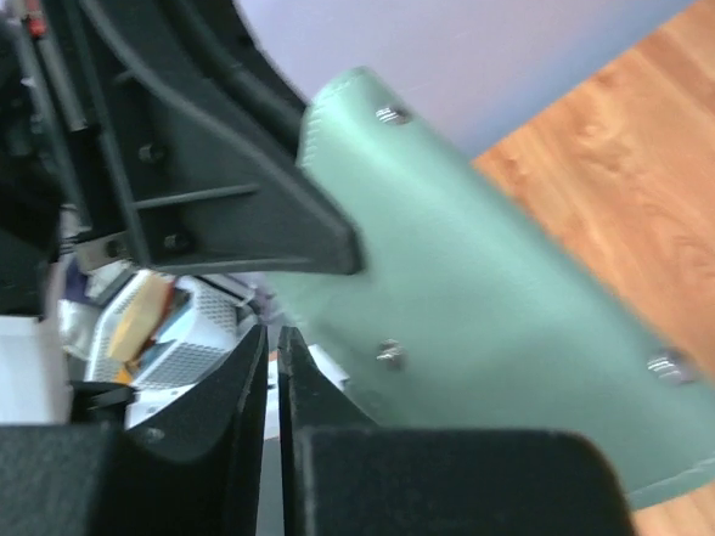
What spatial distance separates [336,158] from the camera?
0.121 meters

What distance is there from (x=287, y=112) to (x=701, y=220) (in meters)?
0.417

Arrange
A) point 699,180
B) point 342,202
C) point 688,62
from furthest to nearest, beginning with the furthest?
point 688,62, point 699,180, point 342,202

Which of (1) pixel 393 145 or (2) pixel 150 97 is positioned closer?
(1) pixel 393 145

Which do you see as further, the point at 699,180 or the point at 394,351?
the point at 699,180

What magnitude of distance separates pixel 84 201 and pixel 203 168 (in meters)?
0.045

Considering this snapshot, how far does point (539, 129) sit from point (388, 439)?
61.9cm

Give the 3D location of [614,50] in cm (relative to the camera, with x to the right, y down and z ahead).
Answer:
(27.2, -23.3, 59.2)

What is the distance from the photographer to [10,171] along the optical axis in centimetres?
22.5

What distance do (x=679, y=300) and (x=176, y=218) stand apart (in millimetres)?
404

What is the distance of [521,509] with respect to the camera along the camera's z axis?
0.104 ft

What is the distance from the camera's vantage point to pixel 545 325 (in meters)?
0.102

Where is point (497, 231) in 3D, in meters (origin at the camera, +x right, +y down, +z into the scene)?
(0.027, -0.007, 0.105)

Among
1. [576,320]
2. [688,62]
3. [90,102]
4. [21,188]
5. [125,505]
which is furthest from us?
[688,62]

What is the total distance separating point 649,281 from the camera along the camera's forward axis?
0.451m

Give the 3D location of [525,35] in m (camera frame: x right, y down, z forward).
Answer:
(0.174, -0.243, 0.570)

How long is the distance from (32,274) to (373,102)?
215 millimetres

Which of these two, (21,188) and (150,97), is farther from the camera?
(21,188)

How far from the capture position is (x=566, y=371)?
102mm

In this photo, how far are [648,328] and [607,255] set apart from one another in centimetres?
42.0

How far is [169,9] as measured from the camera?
0.501 feet

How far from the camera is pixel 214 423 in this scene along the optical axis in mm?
78

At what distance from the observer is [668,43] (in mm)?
540
